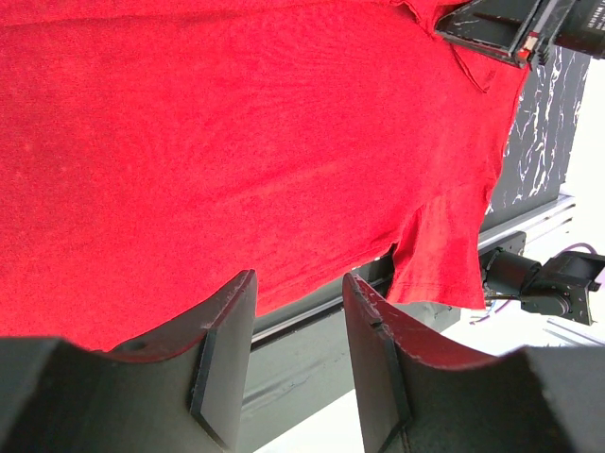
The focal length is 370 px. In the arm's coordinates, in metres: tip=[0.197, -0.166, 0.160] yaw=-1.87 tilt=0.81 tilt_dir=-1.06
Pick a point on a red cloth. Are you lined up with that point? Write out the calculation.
Red cloth: at (190, 142)
Spot straight below the gripper: (178, 204)
Gap right in the image ≈ 0.012 m
Gap up in the image ≈ 0.043 m
Image right, in the arm's axes = (cos(yaw), sin(yaw)) = (cos(-1.87), sin(-1.87)) = (-0.295, -0.956)
Image up, in the arm's axes = (-sin(yaw), cos(yaw)) = (0.956, -0.295)
Move = gap right * image right + gap up * image up = 0.012 * (-0.295, -0.956) + 0.043 * (0.956, -0.295) = (0.038, -0.024) m
Target = tip + move = (0.197, -0.166) + (0.038, -0.024) = (0.235, -0.190) m
Length of the move = sqrt(0.038^2 + (-0.024)^2) = 0.045 m
Lined up (within 0.02 m)? 0.045 >= 0.02, so no
